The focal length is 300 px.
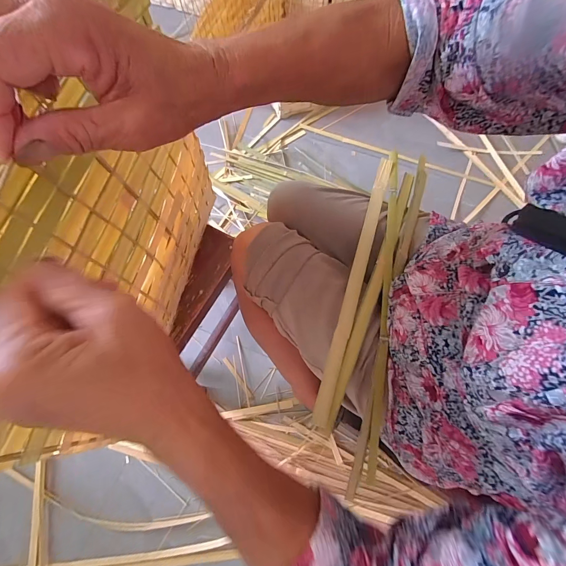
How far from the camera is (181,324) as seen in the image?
1.632 ft

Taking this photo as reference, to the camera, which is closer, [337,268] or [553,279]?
[553,279]

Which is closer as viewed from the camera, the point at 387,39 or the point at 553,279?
the point at 553,279

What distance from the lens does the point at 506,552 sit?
6.28 inches

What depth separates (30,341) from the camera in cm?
14.2

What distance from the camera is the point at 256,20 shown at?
1.06 m

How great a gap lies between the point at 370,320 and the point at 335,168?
2.677 ft

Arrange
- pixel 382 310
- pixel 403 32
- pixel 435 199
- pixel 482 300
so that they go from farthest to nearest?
pixel 435 199 > pixel 382 310 > pixel 482 300 > pixel 403 32

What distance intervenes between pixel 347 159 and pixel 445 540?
1063 mm

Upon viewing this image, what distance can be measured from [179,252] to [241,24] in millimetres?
1352

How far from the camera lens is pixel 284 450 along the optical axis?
750 mm

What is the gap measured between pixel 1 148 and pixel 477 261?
0.38m

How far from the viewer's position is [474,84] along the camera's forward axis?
0.24 metres

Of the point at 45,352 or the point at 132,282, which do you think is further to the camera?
the point at 132,282

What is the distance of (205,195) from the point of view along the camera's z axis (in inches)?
20.14

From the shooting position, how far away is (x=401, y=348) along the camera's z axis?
0.35 m

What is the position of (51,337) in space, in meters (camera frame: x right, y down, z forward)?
(-0.115, 0.027, 0.147)

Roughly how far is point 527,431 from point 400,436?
161 mm

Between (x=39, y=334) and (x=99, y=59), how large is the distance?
0.451 feet

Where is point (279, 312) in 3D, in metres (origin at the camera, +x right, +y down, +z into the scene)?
(-0.005, 0.042, 0.414)

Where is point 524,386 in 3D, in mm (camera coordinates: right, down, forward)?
(173, 74, 212)

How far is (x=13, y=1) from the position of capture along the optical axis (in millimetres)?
136

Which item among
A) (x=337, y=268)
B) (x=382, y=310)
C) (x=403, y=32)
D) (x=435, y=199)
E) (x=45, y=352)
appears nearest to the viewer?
(x=45, y=352)
